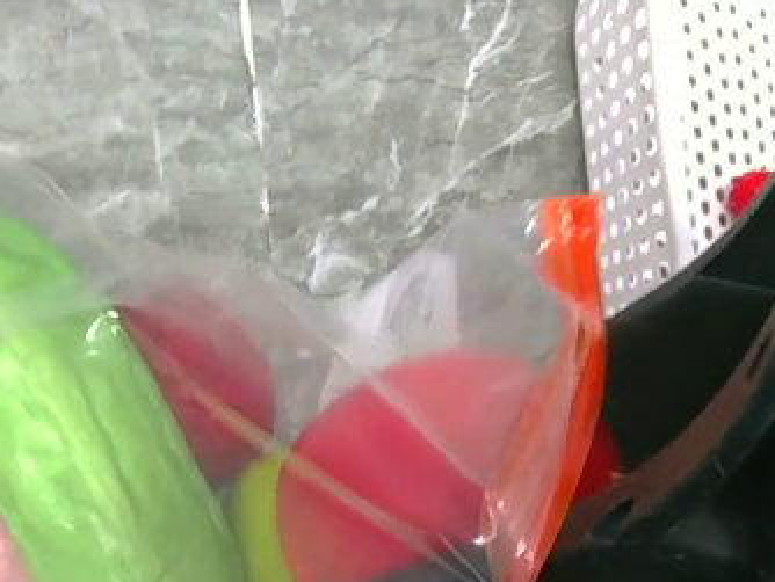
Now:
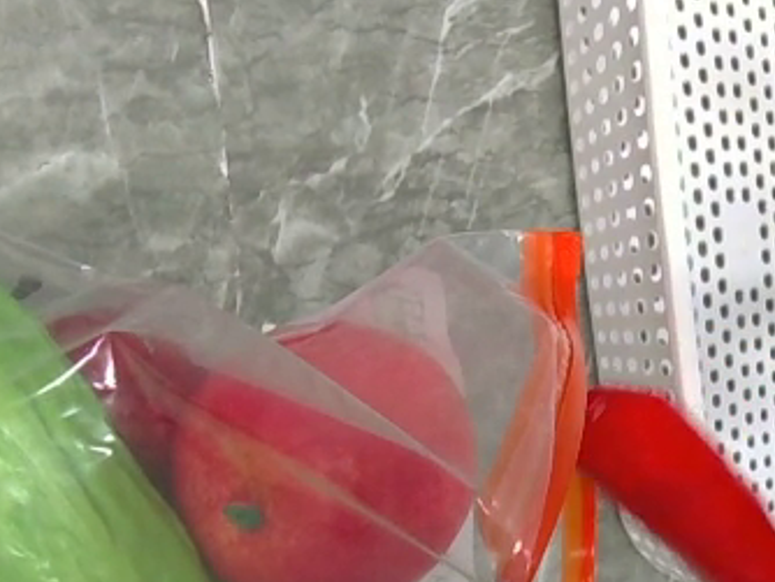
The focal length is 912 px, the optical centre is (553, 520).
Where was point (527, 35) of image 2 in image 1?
[547, 84]
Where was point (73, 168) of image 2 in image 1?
[128, 205]
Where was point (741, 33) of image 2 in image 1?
[748, 81]
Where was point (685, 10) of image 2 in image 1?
[694, 58]
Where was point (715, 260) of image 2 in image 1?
hidden
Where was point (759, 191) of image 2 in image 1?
hidden
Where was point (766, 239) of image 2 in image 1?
out of view
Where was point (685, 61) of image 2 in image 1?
[695, 107]
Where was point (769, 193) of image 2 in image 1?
out of view
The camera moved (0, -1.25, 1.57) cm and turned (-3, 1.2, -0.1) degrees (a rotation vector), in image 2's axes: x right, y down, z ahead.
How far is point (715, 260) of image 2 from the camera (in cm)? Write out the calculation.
Match in image 1: hidden, so can't triangulate
Depth by eye ≈ 44.0 cm
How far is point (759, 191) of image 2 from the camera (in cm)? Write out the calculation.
Match in image 1: hidden, so can't triangulate
Depth by eye ≈ 44.4 cm
